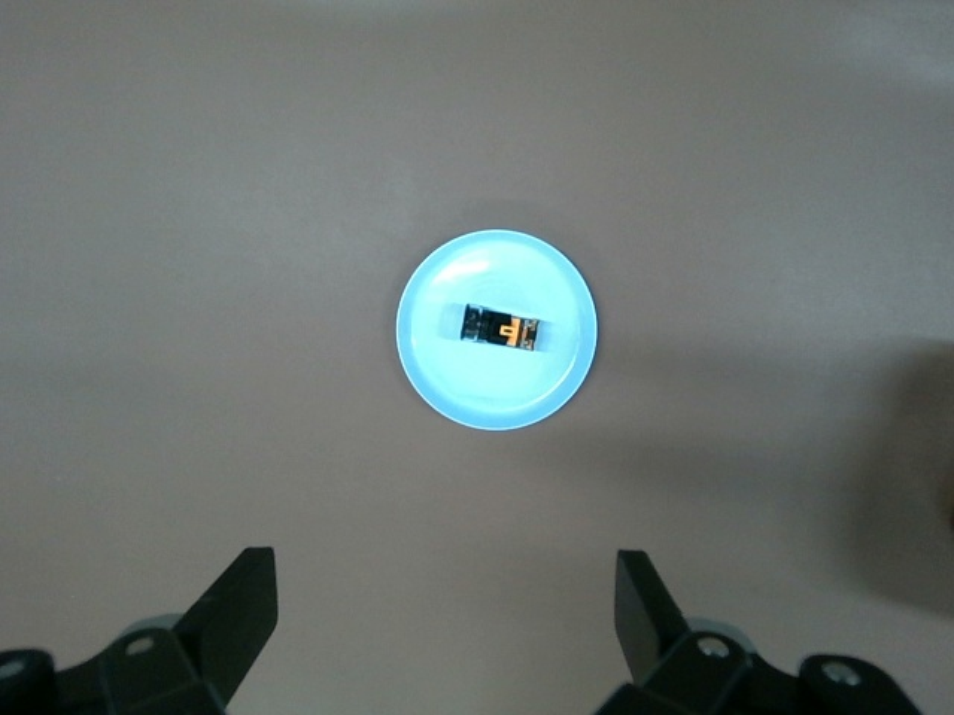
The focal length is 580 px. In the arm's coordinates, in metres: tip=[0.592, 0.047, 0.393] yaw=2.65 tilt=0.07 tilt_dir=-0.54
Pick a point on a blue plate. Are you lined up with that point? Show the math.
Blue plate: pixel (485, 386)
Going straight down, the gripper lands at: (500, 393)
Error right in the picture ≈ -0.015 m
Error up in the picture ≈ 0.007 m
Picture right, in the arm's axes = (cos(yaw), sin(yaw)) = (cos(2.65), sin(2.65)) = (-0.882, 0.472)
Picture up, in the arm's axes = (-sin(yaw), cos(yaw)) = (-0.472, -0.882)
Move = error right × picture right + error up × picture up = -0.015 × (-0.882, 0.472) + 0.007 × (-0.472, -0.882) = (0.010, -0.013) m
Goal = tip + move = (0.592, 0.047) + (0.010, -0.013) = (0.602, 0.034) m
Distance to move = √(0.010² + (-0.013)²) = 0.016 m
Lined up (within 0.02 m)? 0.016 < 0.02, so yes
